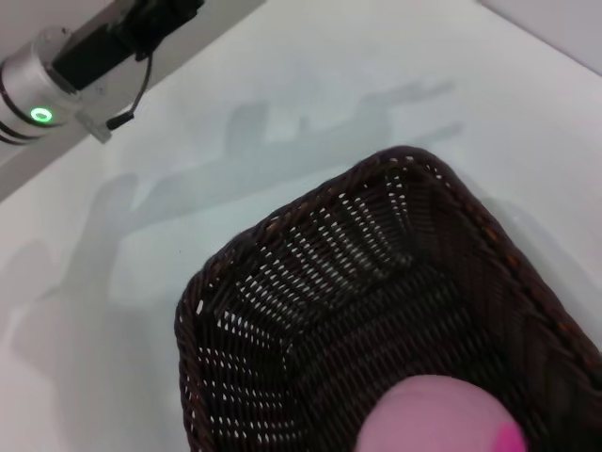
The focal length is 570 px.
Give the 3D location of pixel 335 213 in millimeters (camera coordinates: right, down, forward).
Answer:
(19, -10, 389)

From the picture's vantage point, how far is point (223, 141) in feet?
1.967

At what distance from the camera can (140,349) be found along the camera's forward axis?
50.0 cm

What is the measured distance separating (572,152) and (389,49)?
21.8 centimetres

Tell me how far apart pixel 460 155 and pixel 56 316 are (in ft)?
1.349

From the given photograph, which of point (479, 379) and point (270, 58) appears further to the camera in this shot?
point (270, 58)

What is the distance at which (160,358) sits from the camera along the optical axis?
0.486 metres

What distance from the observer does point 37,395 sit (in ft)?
1.710

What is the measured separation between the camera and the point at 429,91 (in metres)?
0.517

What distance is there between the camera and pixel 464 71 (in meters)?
0.512

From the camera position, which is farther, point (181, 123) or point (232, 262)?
point (181, 123)

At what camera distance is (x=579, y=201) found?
1.327 feet

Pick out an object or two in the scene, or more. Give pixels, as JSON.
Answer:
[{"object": "peach", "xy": [438, 419]}]

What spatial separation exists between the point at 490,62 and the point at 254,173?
23.7cm

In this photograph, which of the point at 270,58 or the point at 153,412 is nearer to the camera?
the point at 153,412

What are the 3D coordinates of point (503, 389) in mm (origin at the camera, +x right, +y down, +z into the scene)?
(122, 101, 357)

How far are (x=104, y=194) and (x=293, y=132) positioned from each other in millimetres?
231

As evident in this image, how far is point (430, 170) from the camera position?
349 millimetres
